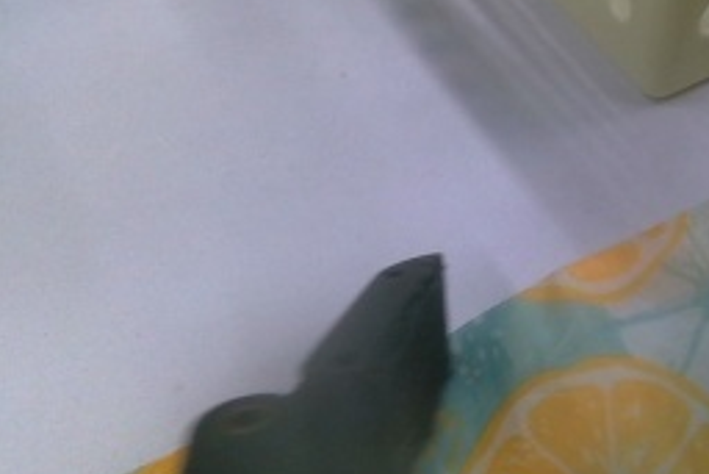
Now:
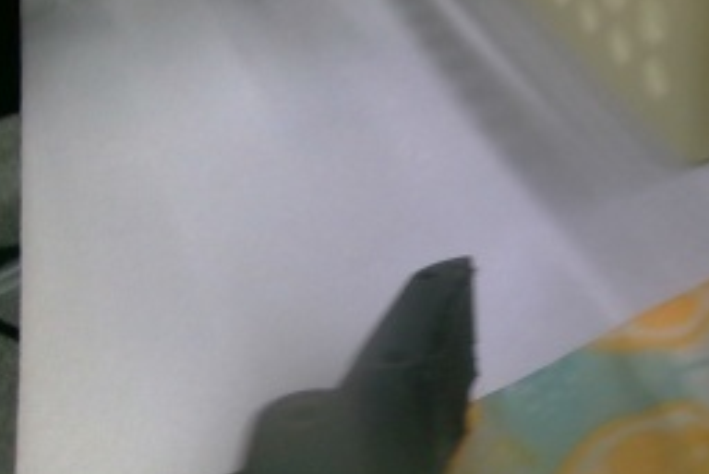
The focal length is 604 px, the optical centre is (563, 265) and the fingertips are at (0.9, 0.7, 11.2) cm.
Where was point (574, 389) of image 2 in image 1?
[503, 344]
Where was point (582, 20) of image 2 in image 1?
out of view
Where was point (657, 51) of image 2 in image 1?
out of view
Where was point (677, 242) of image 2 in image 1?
[626, 184]
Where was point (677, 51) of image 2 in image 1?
out of view
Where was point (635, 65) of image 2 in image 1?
out of view
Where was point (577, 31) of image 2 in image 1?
out of view
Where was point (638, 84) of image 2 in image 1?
[599, 10]
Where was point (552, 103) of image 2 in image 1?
[503, 31]
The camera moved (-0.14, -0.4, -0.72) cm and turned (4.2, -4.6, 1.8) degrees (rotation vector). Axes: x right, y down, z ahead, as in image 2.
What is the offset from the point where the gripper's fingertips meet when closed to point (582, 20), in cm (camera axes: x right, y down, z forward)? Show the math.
In image 1: out of view, so can't triangulate
Estimated depth ≈ 15.3 cm
Right of the camera = (x - centre x) * depth / focal length = (582 - 563) * 15.3 / 604 = 0.5 cm
Down from the camera = (y - centre y) * depth / focal length = (20 - 265) * 15.3 / 604 = -6.2 cm
Offset = (right, down, depth) - fingertips = (0.5, -6.2, 15.3) - (0.9, 0.7, 11.2) = (-0.4, -6.9, 4.1) cm
Between the fingers? no
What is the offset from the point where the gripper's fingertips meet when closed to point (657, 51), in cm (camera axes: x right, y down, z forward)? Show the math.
In image 1: out of view, so can't triangulate
Estimated depth ≈ 12.9 cm
Right of the camera = (x - centre x) * depth / focal length = (657 - 563) * 12.9 / 604 = 2.0 cm
Down from the camera = (y - centre y) * depth / focal length = (51 - 265) * 12.9 / 604 = -4.6 cm
Offset = (right, down, depth) - fingertips = (2.0, -4.6, 12.9) - (0.9, 0.7, 11.2) = (1.1, -5.3, 1.7) cm
Between the fingers? no
